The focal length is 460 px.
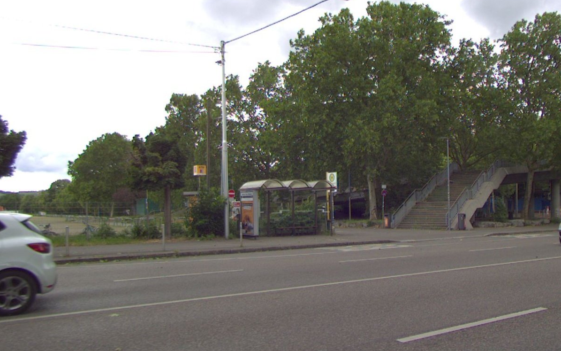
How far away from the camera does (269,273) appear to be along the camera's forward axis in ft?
31.8

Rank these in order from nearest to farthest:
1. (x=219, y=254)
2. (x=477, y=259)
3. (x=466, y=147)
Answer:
(x=477, y=259)
(x=219, y=254)
(x=466, y=147)

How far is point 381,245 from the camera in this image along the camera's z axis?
16938 mm

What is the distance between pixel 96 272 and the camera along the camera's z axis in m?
7.02

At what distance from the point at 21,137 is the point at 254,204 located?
31.6ft

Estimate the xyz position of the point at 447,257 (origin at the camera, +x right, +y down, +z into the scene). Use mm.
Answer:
(4609, 2149, 12410)

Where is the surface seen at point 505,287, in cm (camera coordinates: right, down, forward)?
(391, 186, 777)

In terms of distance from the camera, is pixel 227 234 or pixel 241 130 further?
pixel 241 130

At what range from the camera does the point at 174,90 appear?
62.9 m

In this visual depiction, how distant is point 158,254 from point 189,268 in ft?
15.1

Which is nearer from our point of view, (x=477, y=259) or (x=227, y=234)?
(x=477, y=259)

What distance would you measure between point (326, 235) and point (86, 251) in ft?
50.5

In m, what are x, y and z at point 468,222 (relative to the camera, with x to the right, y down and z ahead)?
(13.05, 3.14, 31.36)

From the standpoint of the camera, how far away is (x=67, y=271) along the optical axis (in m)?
6.95

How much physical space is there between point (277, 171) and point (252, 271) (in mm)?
43027

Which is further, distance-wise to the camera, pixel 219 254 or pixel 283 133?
pixel 283 133

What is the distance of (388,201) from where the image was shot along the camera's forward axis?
1685 inches

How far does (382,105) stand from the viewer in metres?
32.6

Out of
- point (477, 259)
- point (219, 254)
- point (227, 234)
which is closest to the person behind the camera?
point (477, 259)

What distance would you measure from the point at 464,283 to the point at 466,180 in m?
31.8

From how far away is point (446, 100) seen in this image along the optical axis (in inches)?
1321

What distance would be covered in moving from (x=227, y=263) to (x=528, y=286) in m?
6.69

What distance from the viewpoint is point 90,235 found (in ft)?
23.5
